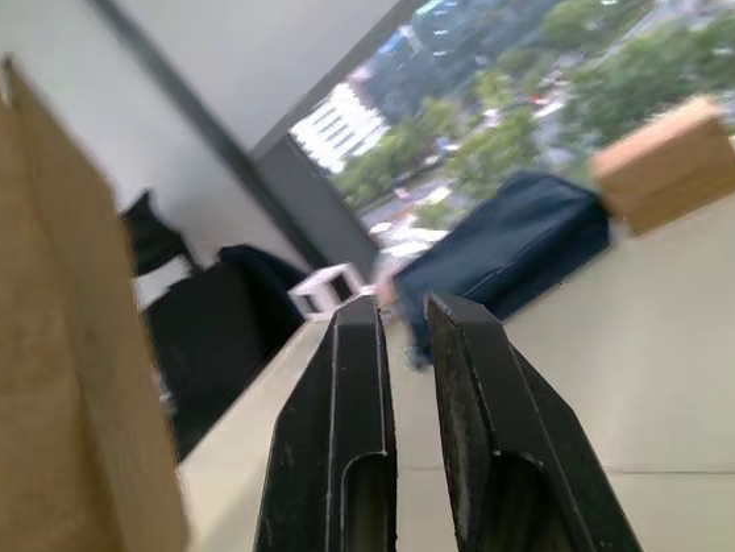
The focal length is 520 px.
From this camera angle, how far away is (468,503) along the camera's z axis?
0.221 ft

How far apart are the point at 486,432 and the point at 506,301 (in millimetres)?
428

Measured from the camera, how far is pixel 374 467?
2.38 inches

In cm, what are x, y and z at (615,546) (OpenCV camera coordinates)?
(2.7, 3.0, 5.5)

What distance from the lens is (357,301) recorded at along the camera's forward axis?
105 millimetres

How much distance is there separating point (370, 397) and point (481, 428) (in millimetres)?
15

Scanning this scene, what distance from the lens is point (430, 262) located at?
589mm

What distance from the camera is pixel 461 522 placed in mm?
71

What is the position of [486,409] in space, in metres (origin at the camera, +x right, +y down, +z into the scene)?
(0.015, 0.017, 0.064)

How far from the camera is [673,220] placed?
0.421 metres

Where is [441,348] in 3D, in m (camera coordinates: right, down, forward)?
(0.012, 0.012, 0.084)

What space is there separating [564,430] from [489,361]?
1.3 cm

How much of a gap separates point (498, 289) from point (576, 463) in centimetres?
41.7

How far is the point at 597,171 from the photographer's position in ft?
1.445

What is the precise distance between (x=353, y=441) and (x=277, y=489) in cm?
1.0

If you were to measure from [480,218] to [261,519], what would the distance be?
1.785ft

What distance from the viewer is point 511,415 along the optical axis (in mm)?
64

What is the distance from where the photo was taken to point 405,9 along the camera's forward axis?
0.924 metres
